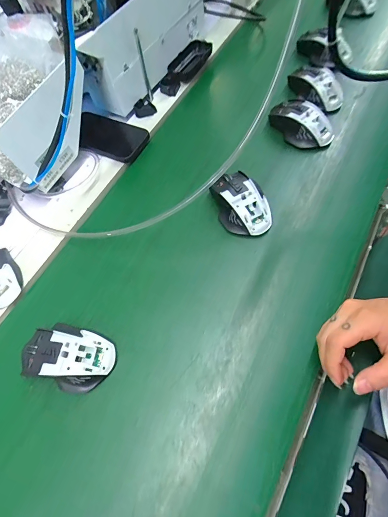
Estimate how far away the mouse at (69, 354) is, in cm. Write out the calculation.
Endpoints: (21, 358), (117, 358)
Real size: about 11.9 cm
Size in the image = 117 - 21 = 96 px
Focal length: about 300 px
Distance = focal length * real size / size in the image = 300 * 11.9 / 96 = 37.2 cm
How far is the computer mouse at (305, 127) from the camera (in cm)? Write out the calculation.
Endpoints: (269, 124), (330, 124)
Real size: about 10.6 cm
Size in the image = 330 - 269 = 61 px
Distance = focal length * real size / size in the image = 300 * 10.6 / 61 = 52.1 cm
